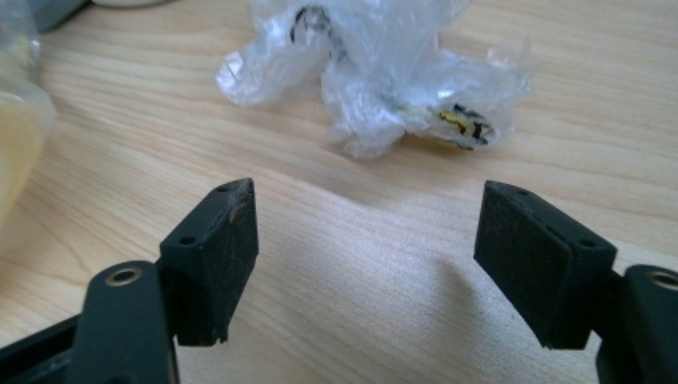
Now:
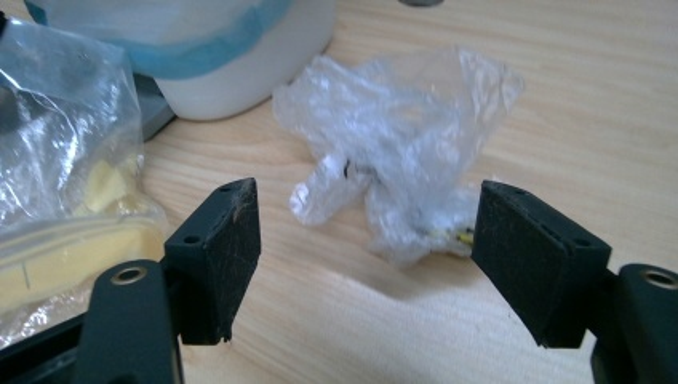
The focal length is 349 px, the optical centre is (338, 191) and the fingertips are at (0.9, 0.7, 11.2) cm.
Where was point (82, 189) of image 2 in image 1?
out of view
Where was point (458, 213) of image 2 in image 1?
[442, 86]
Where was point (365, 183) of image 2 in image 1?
[316, 44]
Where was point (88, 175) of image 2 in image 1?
out of view
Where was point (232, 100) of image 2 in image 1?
out of view
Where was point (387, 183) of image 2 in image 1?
[345, 34]
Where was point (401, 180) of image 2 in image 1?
[364, 32]
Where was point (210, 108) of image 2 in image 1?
out of view
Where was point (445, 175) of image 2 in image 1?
[425, 18]
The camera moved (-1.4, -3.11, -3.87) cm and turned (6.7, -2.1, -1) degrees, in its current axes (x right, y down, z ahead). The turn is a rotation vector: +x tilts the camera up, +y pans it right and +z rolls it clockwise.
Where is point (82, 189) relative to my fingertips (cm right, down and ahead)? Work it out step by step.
Match in image 1: out of view, so can't triangulate
Depth by eye ≈ 18.8 cm
Right of the camera ≈ -14.0 cm
Down from the camera ≈ -0.1 cm
From the fingertips = (right, down, depth) − fingertips = (-14.0, -0.1, 18.8) − (0.9, 0.7, 11.2) = (-14.9, -0.8, 7.6) cm
Between the fingers? no
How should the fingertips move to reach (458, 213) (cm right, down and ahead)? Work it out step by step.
Match in image 1: (442, 86)
Lens distortion: small
With the camera's turn undone = (442, 86) rotated by (-6.7, 2.1, 1) degrees = (454, 130)
Parallax in y = 130 − 213 = -83 px
Pixels from centre = 130 − 191 = -61 px
Depth = (focal length × move down − pixels from centre × move ahead) ÷ parallax = (349 × (-3.11) − (-61) × (-3.87)) ÷ (-83) = (-1085.39 − 236.07) ÷ (-83) = -1321.46 ÷ (-83) = 15.9 cm
Right of the camera = (x − centre x) × depth ÷ focal length = (458 − 338) × 15.9 ÷ 349 = 5.5 cm
Down from the camera = (y − centre y) × depth ÷ focal length = (213 − 191) × 15.9 ÷ 349 = 1.0 cm
From the fingertips = (right, down, depth) − fingertips = (5.5, 1.0, 15.9) − (0.9, 0.7, 11.2) = (4.6, 0.3, 4.7) cm
Between the fingers? no
